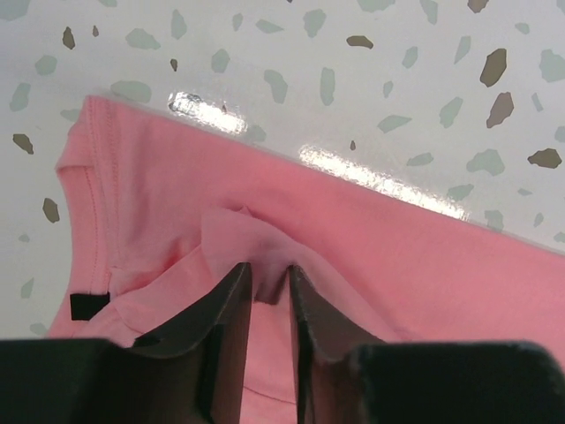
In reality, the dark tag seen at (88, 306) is 0.7 in wide.
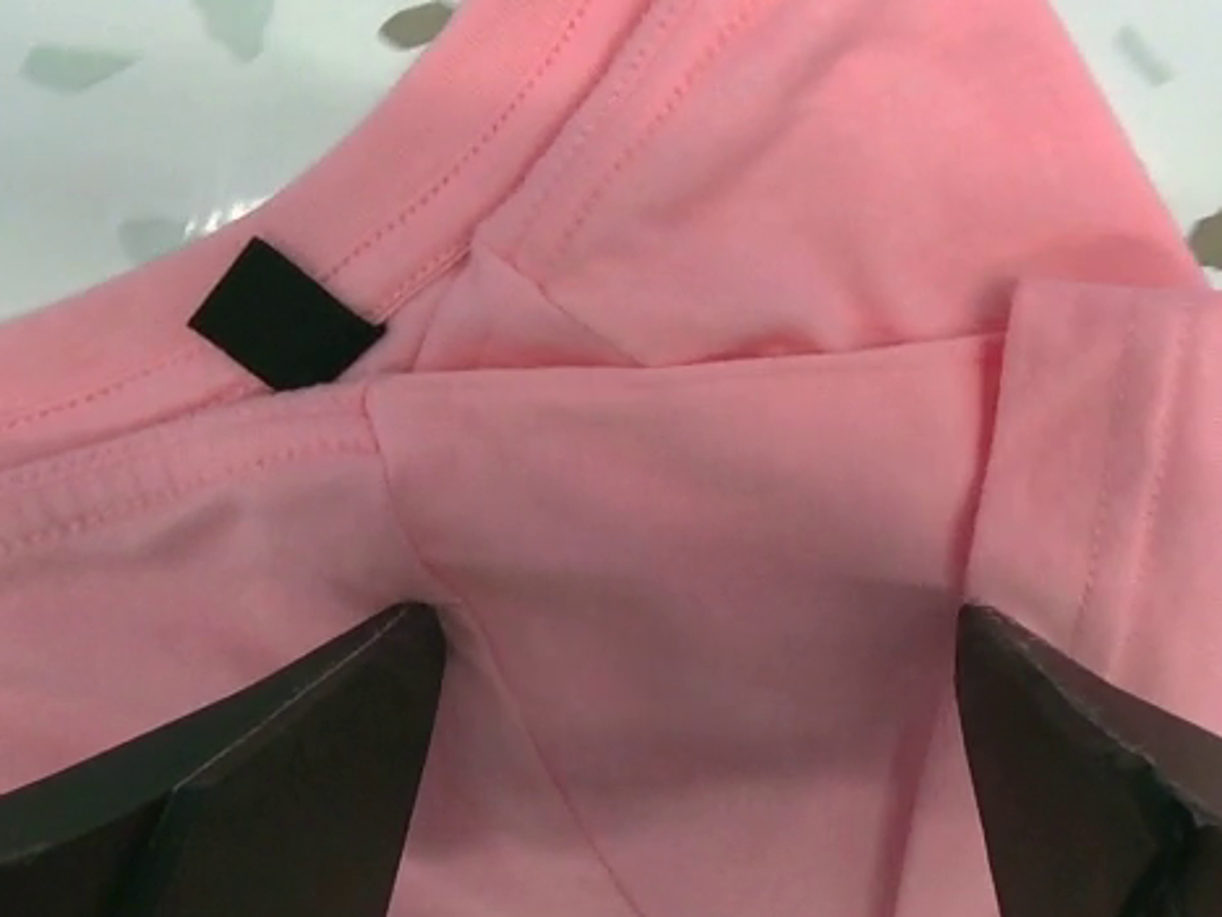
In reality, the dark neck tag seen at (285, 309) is 0.8 in wide.
